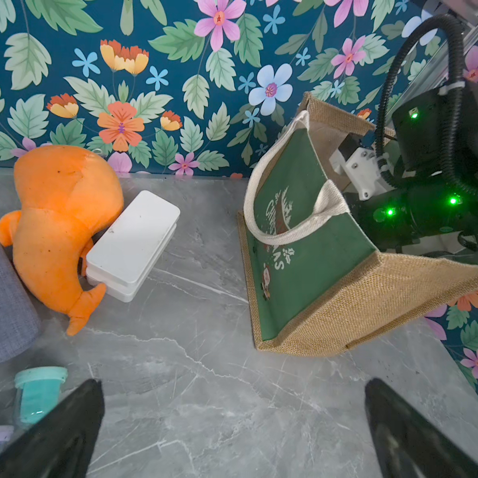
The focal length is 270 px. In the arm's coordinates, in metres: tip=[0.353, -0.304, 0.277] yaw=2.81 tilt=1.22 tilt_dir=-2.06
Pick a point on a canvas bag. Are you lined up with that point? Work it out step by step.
Canvas bag: pixel (364, 302)
Going straight down, the gripper lands at: (142, 458)
Gap right in the image ≈ 0.191 m
Gap up in the image ≈ 0.122 m
Image right, in the arm's axes = (cos(yaw), sin(yaw)) = (cos(2.81), sin(2.81)) = (-0.946, 0.326)
Image up, in the arm's axes = (-sin(yaw), cos(yaw)) = (-0.326, -0.946)
Move = gap right × image right + gap up × image up = 0.191 × (-0.946, 0.326) + 0.122 × (-0.326, -0.946) = (-0.220, -0.053) m
Goal = tip + move = (0.353, -0.304) + (-0.220, -0.053) = (0.133, -0.357) m
Distance to move = √((-0.220)² + (-0.053)²) = 0.226 m
Lined up (within 0.02 m)? 0.226 ≥ 0.02, so no
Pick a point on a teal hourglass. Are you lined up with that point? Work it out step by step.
Teal hourglass: pixel (37, 394)
Going straight down, the gripper lands at: (142, 458)
Gap right in the image ≈ -0.110 m
Gap up in the image ≈ 0.041 m
Image right, in the arm's axes = (cos(yaw), sin(yaw)) = (cos(2.81), sin(2.81)) = (-0.946, 0.326)
Image up, in the arm's axes = (-sin(yaw), cos(yaw)) = (-0.326, -0.946)
Move = gap right × image right + gap up × image up = -0.110 × (-0.946, 0.326) + 0.041 × (-0.326, -0.946) = (0.091, -0.075) m
Goal = tip + move = (0.353, -0.304) + (0.091, -0.075) = (0.444, -0.379) m
Distance to move = √(0.091² + (-0.075)²) = 0.118 m
Lined up (within 0.02 m)? 0.118 ≥ 0.02, so no
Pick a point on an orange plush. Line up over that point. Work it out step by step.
Orange plush: pixel (62, 224)
Going straight down, the gripper lands at: (142, 458)
Gap right in the image ≈ -0.145 m
Gap up in the image ≈ 0.197 m
Image right, in the arm's axes = (cos(yaw), sin(yaw)) = (cos(2.81), sin(2.81)) = (-0.946, 0.326)
Image up, in the arm's axes = (-sin(yaw), cos(yaw)) = (-0.326, -0.946)
Move = gap right × image right + gap up × image up = -0.145 × (-0.946, 0.326) + 0.197 × (-0.326, -0.946) = (0.073, -0.234) m
Goal = tip + move = (0.353, -0.304) + (0.073, -0.234) = (0.426, -0.538) m
Distance to move = √(0.073² + (-0.234)²) = 0.245 m
Lined up before the move (within 0.02 m)? 0.245 ≥ 0.02, so no
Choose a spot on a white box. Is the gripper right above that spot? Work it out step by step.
White box: pixel (132, 241)
Going straight down, the gripper lands at: (142, 458)
Gap right in the image ≈ -0.067 m
Gap up in the image ≈ 0.205 m
Image right, in the arm's axes = (cos(yaw), sin(yaw)) = (cos(2.81), sin(2.81)) = (-0.946, 0.326)
Image up, in the arm's axes = (-sin(yaw), cos(yaw)) = (-0.326, -0.946)
Move = gap right × image right + gap up × image up = -0.067 × (-0.946, 0.326) + 0.205 × (-0.326, -0.946) = (-0.003, -0.216) m
Goal = tip + move = (0.353, -0.304) + (-0.003, -0.216) = (0.350, -0.520) m
Distance to move = √((-0.003)² + (-0.216)²) = 0.216 m
Lined up (within 0.02 m)? 0.216 ≥ 0.02, so no
